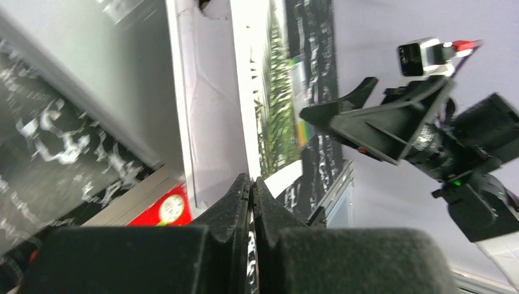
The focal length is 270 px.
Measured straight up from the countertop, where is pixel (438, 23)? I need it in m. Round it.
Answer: 0.18 metres
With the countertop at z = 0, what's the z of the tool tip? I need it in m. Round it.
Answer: 0.14 metres
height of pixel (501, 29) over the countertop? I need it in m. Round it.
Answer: 0.27 metres
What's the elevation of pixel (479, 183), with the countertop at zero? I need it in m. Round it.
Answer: 0.26 metres
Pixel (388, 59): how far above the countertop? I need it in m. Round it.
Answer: 0.10 metres
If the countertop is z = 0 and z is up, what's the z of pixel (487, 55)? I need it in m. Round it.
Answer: 0.25 metres
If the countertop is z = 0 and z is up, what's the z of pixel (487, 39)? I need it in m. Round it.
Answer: 0.25 metres
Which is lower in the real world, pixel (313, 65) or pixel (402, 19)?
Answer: Pixel (313, 65)
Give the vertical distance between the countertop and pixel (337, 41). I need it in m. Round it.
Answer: 0.00 metres
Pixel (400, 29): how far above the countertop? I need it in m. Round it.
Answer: 0.12 metres
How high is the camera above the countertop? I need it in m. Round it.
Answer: 0.23 metres
